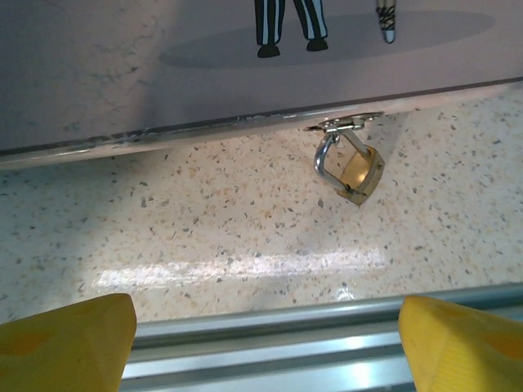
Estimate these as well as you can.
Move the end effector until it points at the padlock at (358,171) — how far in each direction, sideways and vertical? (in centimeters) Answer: right 4.9cm; up 0.7cm
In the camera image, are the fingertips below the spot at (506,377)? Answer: no
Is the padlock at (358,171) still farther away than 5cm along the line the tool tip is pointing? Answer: yes
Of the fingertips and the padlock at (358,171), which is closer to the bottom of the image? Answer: the fingertips
